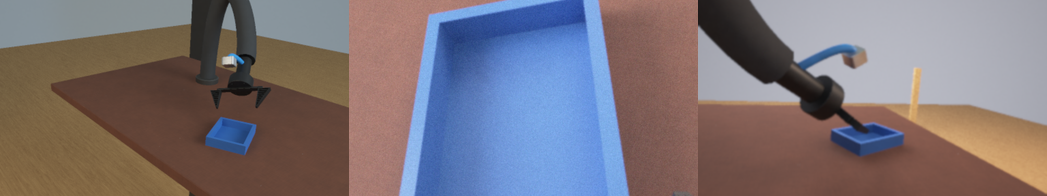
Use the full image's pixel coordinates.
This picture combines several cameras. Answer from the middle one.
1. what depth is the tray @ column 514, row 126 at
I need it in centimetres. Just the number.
18.5
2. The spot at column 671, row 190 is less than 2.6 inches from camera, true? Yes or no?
No
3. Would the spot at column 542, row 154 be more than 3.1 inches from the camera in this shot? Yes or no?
Yes
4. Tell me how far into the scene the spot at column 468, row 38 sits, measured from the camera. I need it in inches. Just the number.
8.6
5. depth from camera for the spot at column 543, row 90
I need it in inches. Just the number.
7.5
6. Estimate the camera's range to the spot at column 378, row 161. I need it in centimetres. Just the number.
20.1
